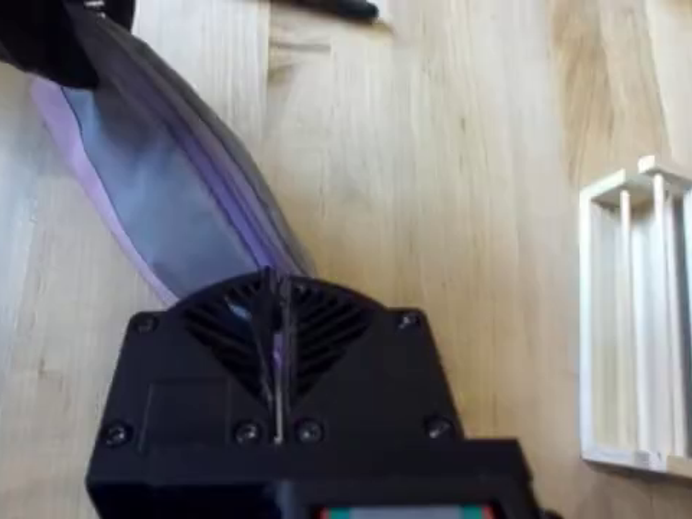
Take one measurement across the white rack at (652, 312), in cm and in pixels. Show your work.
True size ~ 18.3 cm
Edges: (628, 172), (653, 471)
Size in pixels = sqrt((653 - 628)**2 + (471 - 172)**2) = 300 px
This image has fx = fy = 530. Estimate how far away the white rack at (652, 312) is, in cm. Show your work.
Distance = focal length * true size / size in pixels = 530 * 18.3 / 300 = 32.3 cm
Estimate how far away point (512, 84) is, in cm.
40.9
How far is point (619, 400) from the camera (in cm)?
33.5
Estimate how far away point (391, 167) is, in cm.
37.0
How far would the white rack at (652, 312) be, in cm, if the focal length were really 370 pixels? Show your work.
Distance = focal length * true size / size in pixels = 370 * 18.3 / 300 = 22.6 cm
